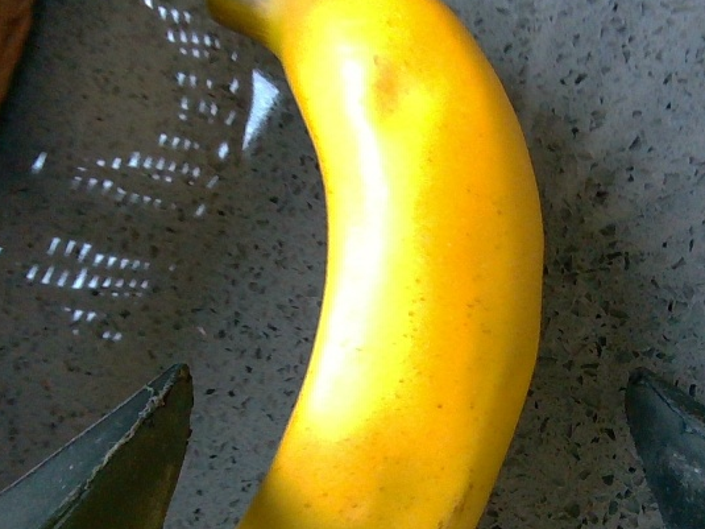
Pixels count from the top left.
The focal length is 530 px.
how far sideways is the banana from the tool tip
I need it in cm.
About 0.6 cm left, I think.
